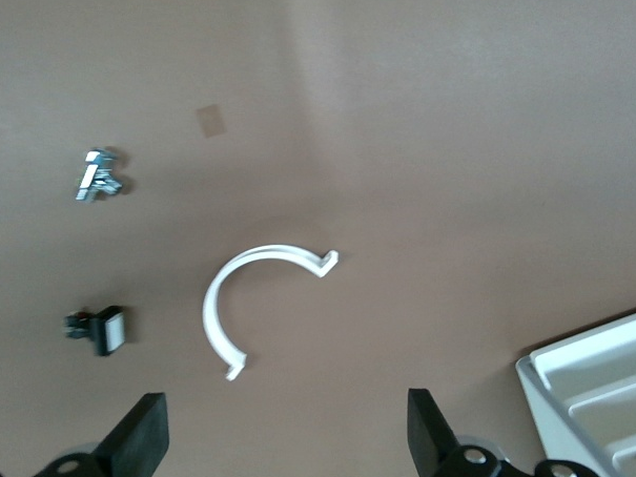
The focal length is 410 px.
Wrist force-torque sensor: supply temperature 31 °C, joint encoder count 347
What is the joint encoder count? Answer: The joint encoder count is 347.
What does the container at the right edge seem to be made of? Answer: It seems to be made of plastic.
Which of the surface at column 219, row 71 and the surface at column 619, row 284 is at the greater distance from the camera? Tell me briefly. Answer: The surface at column 619, row 284 lies farther out.
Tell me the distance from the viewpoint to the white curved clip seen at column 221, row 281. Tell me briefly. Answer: Roughly 45.6 centimeters from the viewpoint.
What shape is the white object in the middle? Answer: A curved arc
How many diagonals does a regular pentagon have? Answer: A regular pentagon has five diagonals.
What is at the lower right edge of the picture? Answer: A pale divided tray
